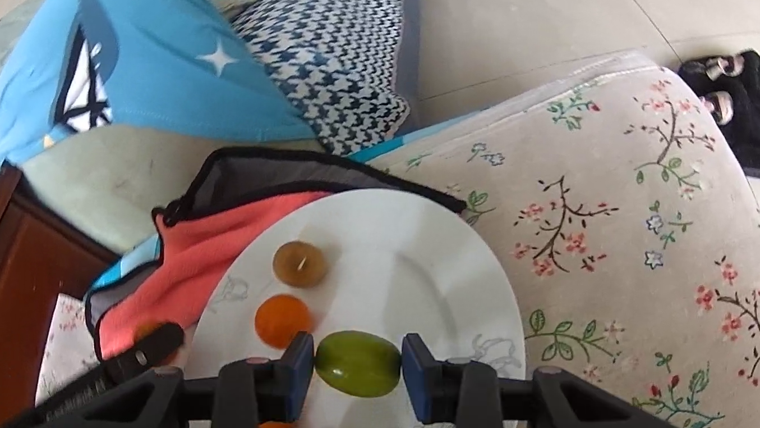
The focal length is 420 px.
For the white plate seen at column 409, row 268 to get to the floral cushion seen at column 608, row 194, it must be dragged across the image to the right.
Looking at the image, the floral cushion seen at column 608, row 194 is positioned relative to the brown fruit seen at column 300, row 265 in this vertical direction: up.
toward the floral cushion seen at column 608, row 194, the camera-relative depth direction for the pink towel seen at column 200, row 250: closer
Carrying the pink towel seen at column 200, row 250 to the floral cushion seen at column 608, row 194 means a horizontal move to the right in the frame.
